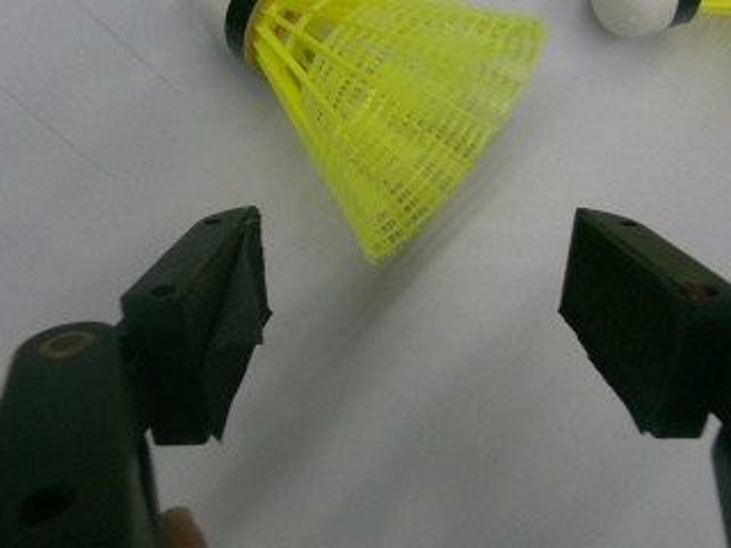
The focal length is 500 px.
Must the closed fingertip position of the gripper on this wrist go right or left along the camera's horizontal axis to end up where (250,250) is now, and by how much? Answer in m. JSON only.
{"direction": "left", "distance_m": 0.034}

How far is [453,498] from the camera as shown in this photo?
0.506 ft

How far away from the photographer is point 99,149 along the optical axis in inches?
5.45

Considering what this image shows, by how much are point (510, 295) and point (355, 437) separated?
0.210 ft

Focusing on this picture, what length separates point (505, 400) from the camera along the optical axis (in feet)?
0.503

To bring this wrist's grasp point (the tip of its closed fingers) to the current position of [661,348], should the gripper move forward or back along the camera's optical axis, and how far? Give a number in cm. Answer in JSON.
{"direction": "back", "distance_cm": 3.1}

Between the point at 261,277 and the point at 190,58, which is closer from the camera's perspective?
the point at 261,277

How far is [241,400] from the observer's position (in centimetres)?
14.7

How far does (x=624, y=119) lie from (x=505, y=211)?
4.8 cm

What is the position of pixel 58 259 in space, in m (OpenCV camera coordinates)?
(-0.084, -0.004, 0.140)

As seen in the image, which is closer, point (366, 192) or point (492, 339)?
point (366, 192)

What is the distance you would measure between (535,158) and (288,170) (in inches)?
2.91

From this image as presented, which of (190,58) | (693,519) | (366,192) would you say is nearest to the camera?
(366,192)

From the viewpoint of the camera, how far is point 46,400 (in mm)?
63

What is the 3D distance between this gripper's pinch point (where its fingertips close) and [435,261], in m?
0.042

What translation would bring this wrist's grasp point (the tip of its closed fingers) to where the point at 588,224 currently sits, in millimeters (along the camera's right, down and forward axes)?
(34, -5, -11)

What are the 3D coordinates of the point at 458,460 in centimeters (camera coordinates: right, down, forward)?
(2.9, 5.8, 15.4)

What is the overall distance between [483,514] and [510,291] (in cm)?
7.2

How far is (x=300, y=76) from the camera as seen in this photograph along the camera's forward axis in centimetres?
10.8

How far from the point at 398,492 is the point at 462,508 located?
0.071 ft

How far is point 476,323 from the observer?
5.93 inches

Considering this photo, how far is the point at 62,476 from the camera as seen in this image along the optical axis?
0.054m

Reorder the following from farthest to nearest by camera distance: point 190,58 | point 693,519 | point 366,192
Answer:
point 693,519, point 190,58, point 366,192

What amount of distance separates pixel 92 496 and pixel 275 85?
0.309 ft

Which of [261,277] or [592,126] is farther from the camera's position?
[592,126]

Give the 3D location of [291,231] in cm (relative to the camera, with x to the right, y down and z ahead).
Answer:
(-2.1, -1.2, 14.4)

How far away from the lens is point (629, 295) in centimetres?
8.4
